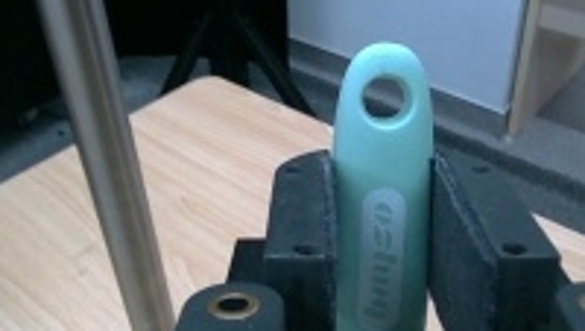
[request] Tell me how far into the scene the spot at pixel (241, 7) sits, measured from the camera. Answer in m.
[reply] About 1.682 m
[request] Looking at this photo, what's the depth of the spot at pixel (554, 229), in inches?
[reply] About 21.7 in
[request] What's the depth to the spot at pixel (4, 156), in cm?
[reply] About 175.5 cm
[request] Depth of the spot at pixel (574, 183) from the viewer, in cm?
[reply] About 151.3 cm
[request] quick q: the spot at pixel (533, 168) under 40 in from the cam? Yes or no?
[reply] No
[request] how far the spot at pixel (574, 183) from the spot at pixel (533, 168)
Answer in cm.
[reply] About 10.3 cm
